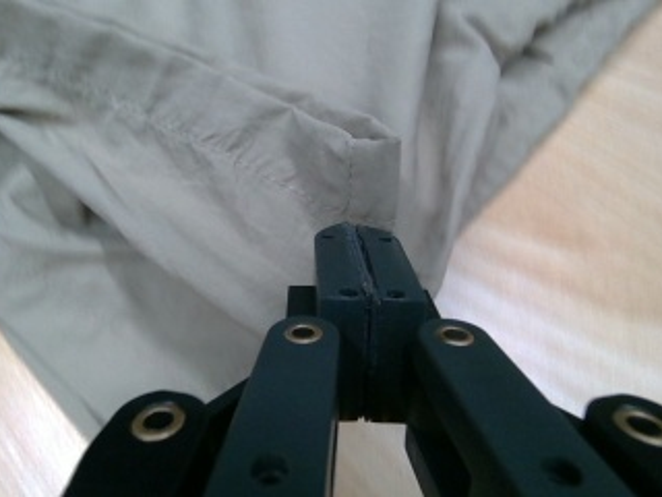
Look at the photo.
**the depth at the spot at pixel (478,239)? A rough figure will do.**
0.15 meters

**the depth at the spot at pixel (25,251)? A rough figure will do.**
0.13 meters

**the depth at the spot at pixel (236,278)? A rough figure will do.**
0.13 meters

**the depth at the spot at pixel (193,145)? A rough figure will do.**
0.16 meters

